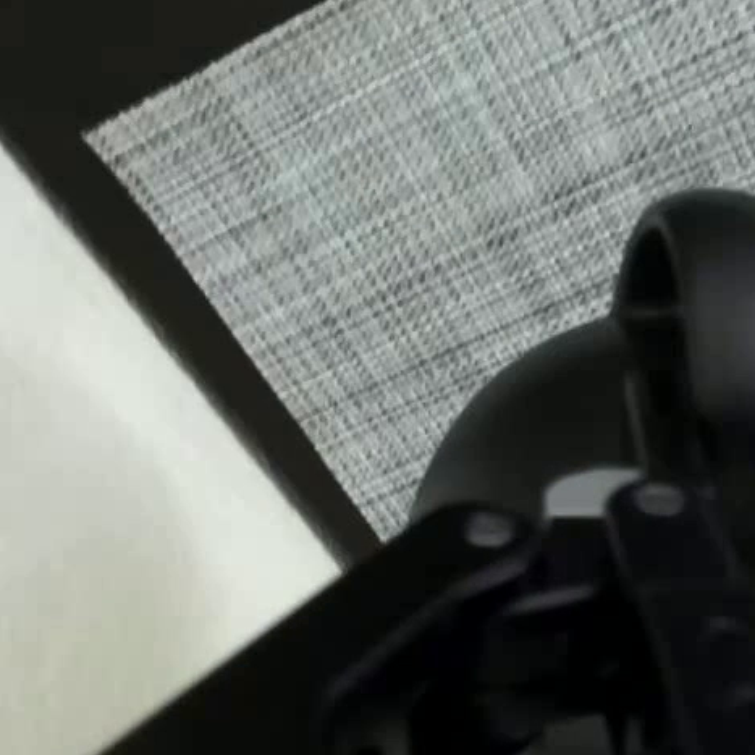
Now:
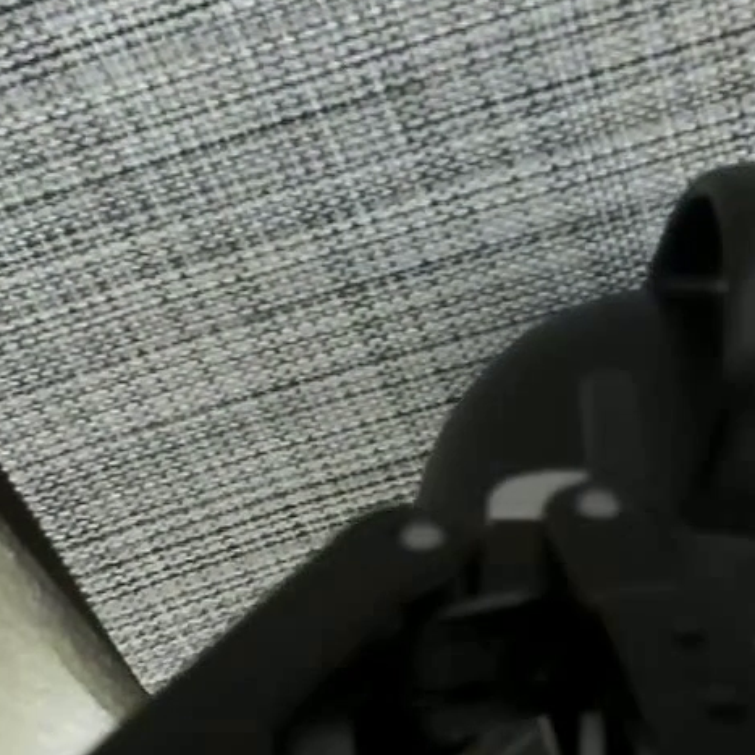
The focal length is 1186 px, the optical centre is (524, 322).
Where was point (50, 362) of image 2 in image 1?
hidden
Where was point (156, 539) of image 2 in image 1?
hidden
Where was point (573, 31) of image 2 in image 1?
out of view
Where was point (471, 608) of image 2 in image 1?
on the gripper
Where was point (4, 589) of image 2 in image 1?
hidden
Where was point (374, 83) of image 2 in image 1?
hidden
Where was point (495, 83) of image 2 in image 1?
out of view
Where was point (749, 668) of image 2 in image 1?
on the gripper
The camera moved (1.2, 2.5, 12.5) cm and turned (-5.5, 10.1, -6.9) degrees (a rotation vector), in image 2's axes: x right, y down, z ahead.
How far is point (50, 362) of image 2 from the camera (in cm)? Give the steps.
In image 1: hidden, so can't triangulate
Estimated depth: about 25.6 cm
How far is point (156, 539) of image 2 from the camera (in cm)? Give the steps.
In image 1: hidden, so can't triangulate
Estimated depth: about 28.3 cm
